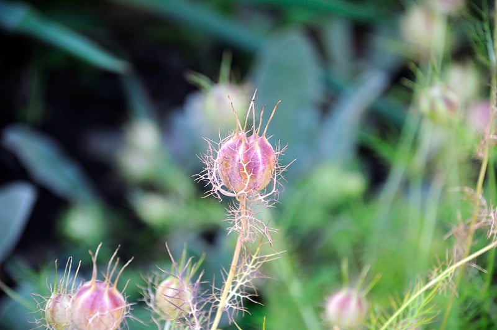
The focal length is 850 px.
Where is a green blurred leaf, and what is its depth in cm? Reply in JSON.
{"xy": [294, 93], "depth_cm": 68.9}
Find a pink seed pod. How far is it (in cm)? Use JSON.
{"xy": [246, 158], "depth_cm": 32.5}
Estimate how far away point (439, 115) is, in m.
0.43
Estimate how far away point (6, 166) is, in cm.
76.3
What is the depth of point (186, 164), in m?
0.70
